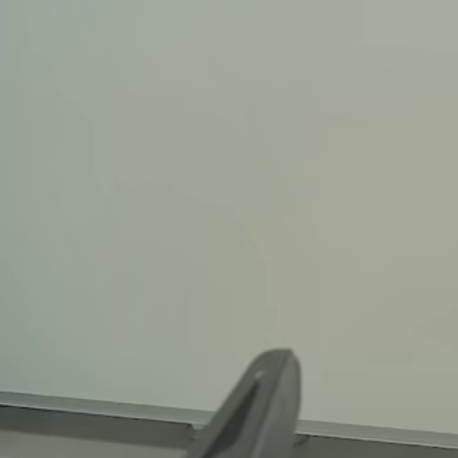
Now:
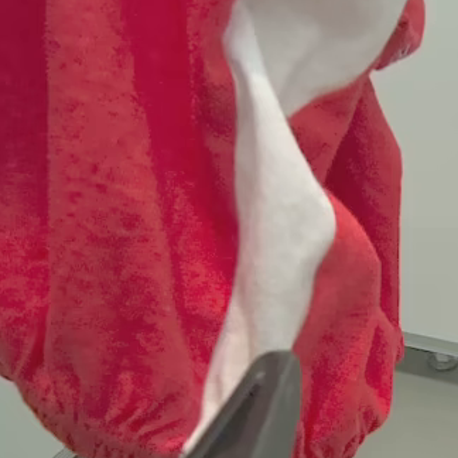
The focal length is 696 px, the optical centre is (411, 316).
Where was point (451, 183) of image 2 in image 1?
[172, 246]
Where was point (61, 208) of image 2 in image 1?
out of view
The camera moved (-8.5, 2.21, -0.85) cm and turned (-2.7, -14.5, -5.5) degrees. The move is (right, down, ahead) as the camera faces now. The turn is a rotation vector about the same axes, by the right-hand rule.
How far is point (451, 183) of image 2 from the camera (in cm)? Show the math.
Match in image 1: (172, 246)
Lens distortion: small
Without the rotation = (172, 246) rotated by (2.7, 14.5, 5.5) degrees = (365, 204)
Disparity in x = 365 - 451 = -86 px
Pixels from centre = 365 - 411 = -46 px
Depth = (focal length · move right - pixels from centre · move ahead) / disparity = (696 · (-8.5) - (-46) · (-0.85)) / (-86) = (-5916 - 39.1) / (-86) = -5955.1 / (-86) = 69.2 cm
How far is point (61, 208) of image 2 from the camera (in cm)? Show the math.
Match in image 1: out of view, so can't triangulate
Depth ≈ 12.4 cm
